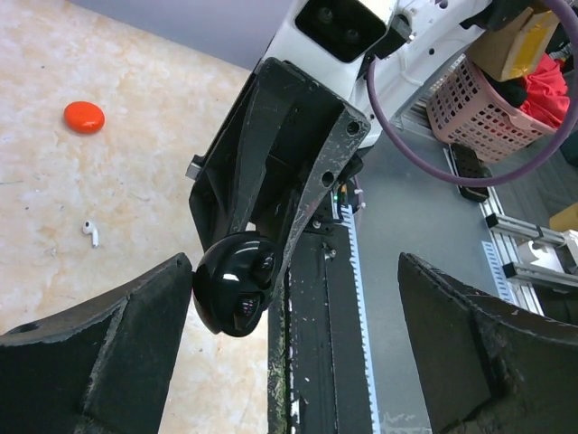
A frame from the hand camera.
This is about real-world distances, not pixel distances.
Based on this photo, what's the distance between the spot at (469, 50) and the spot at (33, 40)? Round it.
83 cm
Is the spot at (261, 385) at less than 30 cm from the camera? (yes/no)
no
What's the distance to the spot at (560, 262) from the camera position? Round it.
87 cm
Which has the lower depth value, the spot at (33, 40) or the spot at (469, 50)?
the spot at (33, 40)
Depth reading at the spot at (515, 254)? Round it.
81 cm
Between the spot at (188, 363) and the spot at (102, 117), which is further from where the shot was taken?
the spot at (102, 117)
I need the actual distance from the spot at (102, 117) to the spot at (515, 254), not the on-screen one. Round it.
88 cm
Roughly how far is the spot at (188, 363) from the spot at (261, 385) in the actual scene? Round it.
9 cm
